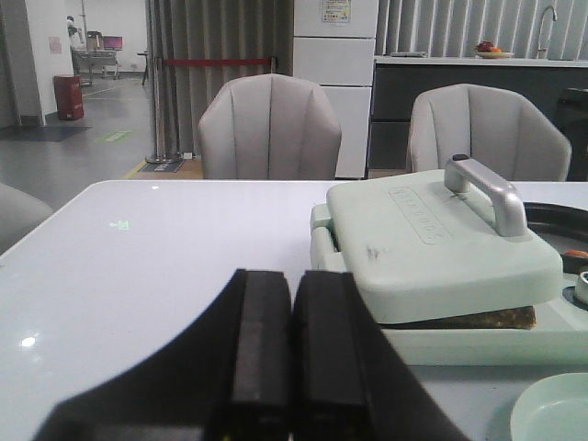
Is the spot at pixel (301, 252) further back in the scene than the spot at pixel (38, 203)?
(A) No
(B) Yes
A
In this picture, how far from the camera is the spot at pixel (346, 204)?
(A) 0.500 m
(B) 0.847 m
A
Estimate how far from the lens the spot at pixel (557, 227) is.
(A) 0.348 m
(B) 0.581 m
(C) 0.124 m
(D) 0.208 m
B
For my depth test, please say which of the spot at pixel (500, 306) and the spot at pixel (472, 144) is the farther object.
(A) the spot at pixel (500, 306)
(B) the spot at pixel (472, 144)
B
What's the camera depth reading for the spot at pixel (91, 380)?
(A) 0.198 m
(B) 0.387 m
B
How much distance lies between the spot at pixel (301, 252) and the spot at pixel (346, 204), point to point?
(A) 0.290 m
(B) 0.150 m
B
